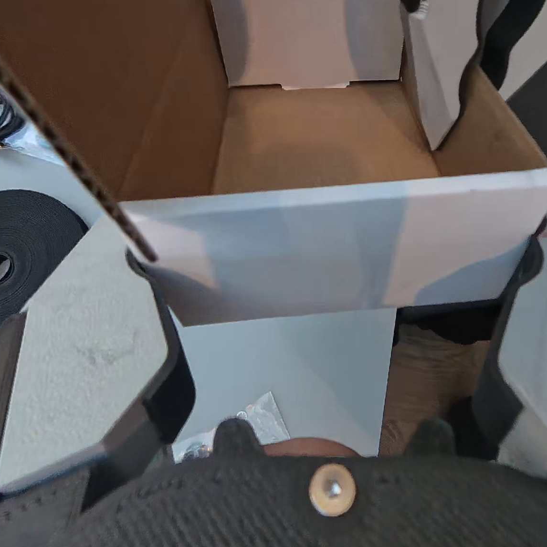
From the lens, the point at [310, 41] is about 181 millimetres away.
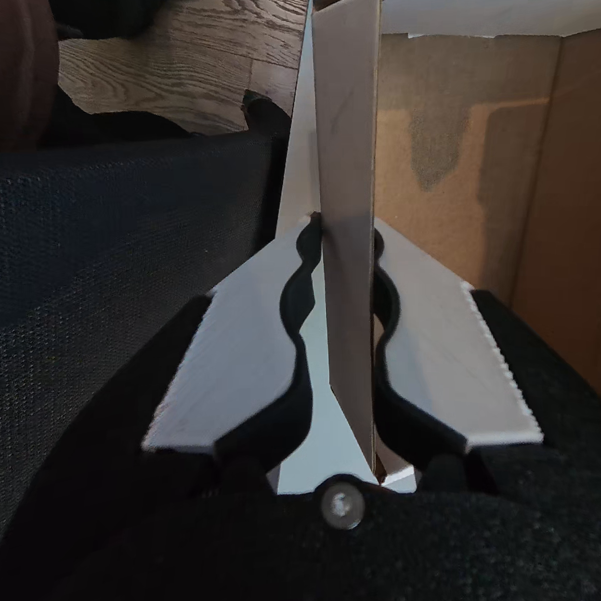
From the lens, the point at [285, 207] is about 241 millimetres away.
